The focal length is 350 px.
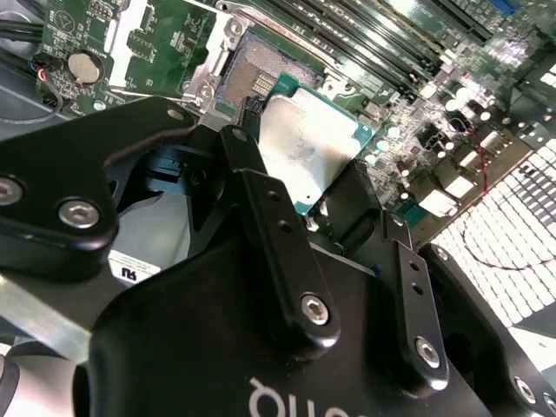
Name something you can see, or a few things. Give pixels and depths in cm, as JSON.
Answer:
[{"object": "chip", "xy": [307, 144], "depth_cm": 14.8}]

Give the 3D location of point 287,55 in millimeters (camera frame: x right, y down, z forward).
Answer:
(8, -99, 223)

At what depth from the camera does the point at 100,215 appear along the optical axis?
0.215 feet

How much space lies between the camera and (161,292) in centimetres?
6.3

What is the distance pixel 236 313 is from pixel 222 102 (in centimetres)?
20.1

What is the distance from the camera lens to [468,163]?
0.25 m

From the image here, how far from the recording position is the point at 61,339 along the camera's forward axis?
6.1 centimetres

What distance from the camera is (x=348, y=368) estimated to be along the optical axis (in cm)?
7.0

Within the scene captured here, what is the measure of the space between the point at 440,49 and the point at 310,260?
0.619ft

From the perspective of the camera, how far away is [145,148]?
0.09m

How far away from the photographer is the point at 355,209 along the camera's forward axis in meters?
0.14

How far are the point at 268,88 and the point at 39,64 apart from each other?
0.15m

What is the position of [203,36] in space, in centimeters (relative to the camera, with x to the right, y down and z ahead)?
(-4.6, -10.9, 22.0)

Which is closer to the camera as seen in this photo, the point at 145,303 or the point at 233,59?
the point at 145,303

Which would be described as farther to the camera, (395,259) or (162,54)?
(162,54)

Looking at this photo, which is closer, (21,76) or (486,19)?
(486,19)

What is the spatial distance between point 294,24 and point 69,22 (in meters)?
0.14

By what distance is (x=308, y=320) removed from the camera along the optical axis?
0.06 meters
